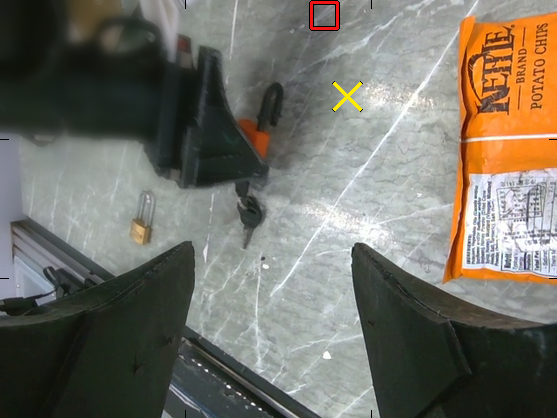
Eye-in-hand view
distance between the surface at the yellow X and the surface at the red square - 7.1 centimeters
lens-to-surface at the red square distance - 28.4 centimeters
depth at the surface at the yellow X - 28.5 centimeters
